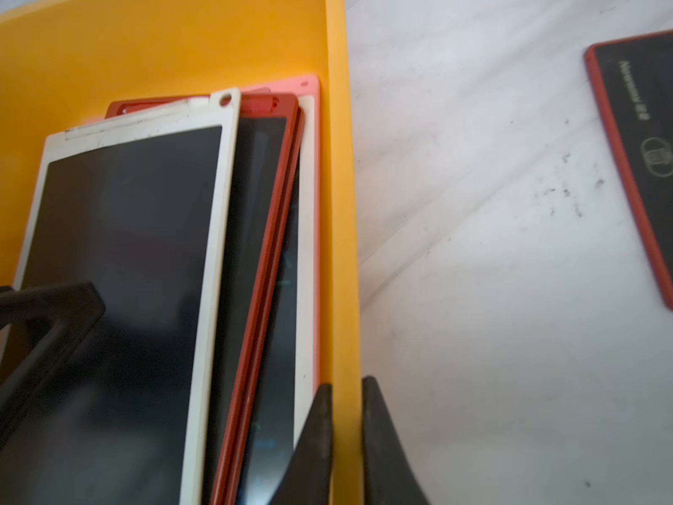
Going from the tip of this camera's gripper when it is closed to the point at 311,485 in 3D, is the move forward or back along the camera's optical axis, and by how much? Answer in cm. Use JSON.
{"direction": "back", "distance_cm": 3.6}

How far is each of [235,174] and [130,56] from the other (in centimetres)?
10.6

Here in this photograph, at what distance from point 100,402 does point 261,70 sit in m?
0.188

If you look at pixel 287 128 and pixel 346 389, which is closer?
pixel 346 389

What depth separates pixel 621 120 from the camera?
0.499 feet

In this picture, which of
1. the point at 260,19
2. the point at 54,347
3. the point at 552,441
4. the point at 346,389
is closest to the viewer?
the point at 346,389

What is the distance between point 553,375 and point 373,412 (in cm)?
11.1

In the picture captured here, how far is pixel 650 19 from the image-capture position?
0.535 feet

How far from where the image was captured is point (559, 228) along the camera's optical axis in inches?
5.81

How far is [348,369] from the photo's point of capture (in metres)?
0.077

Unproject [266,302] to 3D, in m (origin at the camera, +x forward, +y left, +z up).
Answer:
(0.134, 0.033, -0.022)

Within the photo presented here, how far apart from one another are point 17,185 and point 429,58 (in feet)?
0.917

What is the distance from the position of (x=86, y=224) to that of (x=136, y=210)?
34mm

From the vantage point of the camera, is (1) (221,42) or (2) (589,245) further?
(1) (221,42)

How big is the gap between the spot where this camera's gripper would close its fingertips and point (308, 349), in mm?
35

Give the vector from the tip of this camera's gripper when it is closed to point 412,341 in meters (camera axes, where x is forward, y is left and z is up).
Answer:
(0.053, -0.038, 0.004)

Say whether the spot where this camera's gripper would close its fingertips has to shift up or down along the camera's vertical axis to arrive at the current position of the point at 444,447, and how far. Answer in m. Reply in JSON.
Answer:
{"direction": "down", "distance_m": 0.040}

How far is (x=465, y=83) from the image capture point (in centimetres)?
17.4

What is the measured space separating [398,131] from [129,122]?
6.42 inches

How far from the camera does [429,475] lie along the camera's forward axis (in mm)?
137

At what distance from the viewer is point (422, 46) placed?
7.31 inches

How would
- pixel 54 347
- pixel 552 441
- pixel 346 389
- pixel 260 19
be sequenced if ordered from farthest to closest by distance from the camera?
1. pixel 260 19
2. pixel 552 441
3. pixel 54 347
4. pixel 346 389

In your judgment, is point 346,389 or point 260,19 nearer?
point 346,389

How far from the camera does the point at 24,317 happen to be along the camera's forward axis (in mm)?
96

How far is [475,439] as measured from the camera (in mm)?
136

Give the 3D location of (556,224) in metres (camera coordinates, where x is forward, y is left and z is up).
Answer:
(0.148, -0.118, 0.014)

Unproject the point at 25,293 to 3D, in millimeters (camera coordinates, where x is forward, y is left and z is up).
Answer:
(96, 104, -13)
